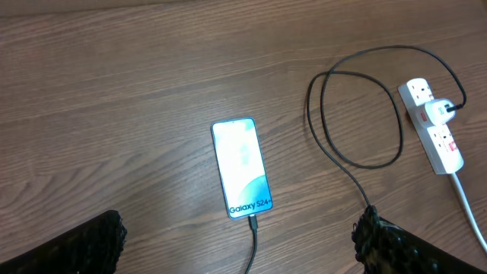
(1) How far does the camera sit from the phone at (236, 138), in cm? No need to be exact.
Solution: roughly 42 centimeters
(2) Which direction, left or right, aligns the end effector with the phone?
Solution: left
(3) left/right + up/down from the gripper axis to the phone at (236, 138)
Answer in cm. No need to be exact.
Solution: left: 1 centimeter, down: 11 centimeters
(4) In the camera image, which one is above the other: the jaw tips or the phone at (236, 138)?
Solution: the phone at (236, 138)
